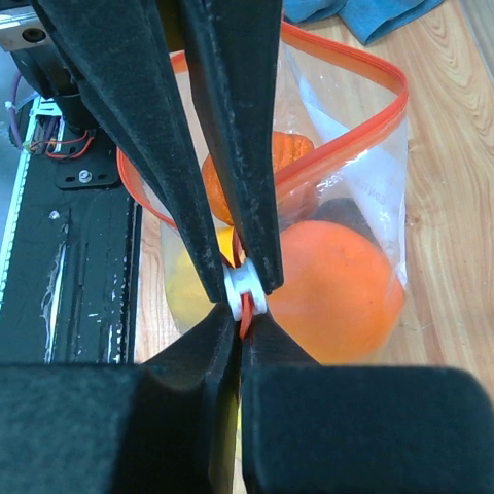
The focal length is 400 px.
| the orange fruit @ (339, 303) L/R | right |
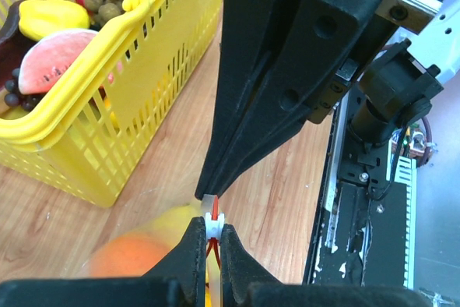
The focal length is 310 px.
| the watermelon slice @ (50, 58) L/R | left |
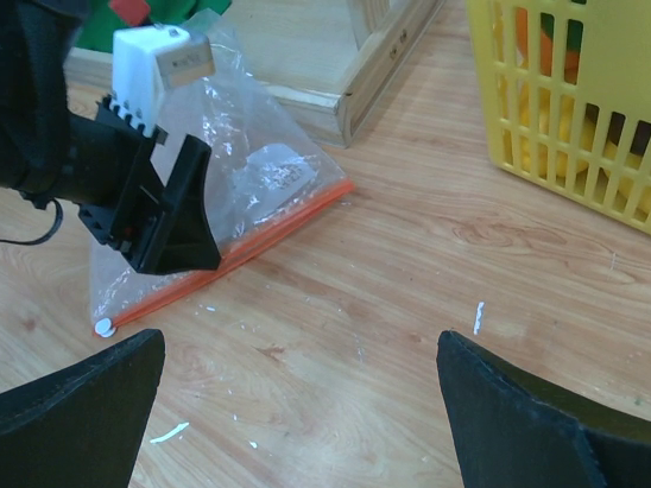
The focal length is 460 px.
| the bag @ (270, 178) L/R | left |
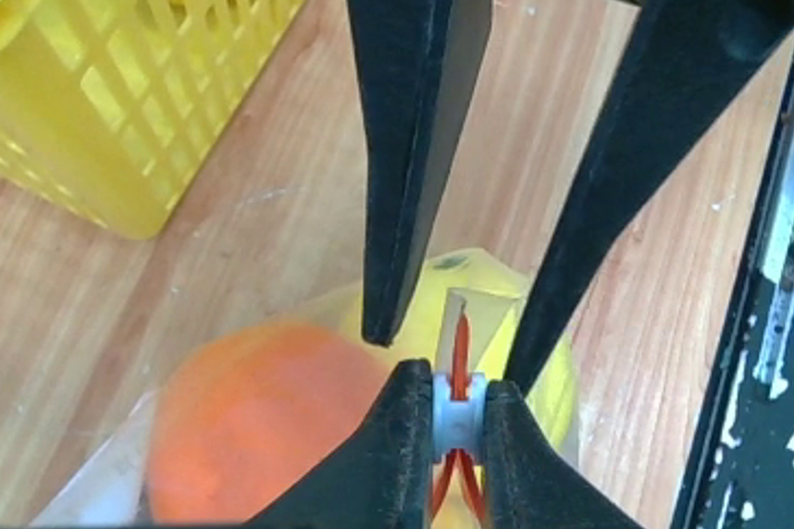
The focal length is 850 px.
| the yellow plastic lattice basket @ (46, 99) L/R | left |
